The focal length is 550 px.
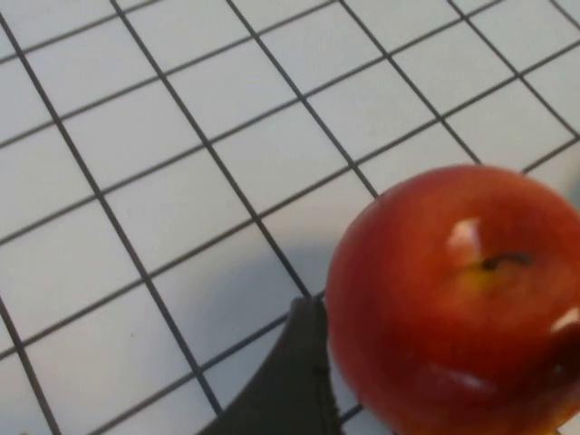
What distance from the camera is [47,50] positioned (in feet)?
0.810

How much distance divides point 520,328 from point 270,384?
2.38 inches

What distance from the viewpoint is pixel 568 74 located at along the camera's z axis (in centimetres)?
25.4

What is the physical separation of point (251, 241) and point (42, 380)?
0.088 metres

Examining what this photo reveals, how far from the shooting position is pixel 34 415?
186mm

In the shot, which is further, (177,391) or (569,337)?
(177,391)

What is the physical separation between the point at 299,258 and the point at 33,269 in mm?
100

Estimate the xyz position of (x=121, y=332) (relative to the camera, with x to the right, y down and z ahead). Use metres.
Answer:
(-0.059, 0.039, 0.198)

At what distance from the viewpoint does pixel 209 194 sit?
0.221 m

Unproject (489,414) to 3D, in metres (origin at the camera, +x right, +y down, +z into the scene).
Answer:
(0.043, 0.040, 0.117)

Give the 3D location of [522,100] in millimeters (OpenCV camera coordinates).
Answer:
(105, -56, 247)

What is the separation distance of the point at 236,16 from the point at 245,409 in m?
0.223

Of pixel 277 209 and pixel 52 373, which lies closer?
pixel 52 373

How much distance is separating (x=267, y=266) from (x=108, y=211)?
6.7cm

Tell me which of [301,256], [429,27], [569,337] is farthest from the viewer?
[429,27]

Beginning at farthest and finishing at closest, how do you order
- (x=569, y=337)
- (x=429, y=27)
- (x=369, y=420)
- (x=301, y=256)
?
(x=429, y=27)
(x=301, y=256)
(x=369, y=420)
(x=569, y=337)

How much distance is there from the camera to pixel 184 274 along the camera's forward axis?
0.208 meters

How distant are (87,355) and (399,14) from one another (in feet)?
0.672

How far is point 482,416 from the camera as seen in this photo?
0.117 m

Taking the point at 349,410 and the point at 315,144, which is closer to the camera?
the point at 349,410

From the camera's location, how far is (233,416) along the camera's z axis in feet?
0.235

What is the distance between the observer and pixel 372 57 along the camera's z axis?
253 mm

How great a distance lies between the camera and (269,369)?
0.085m
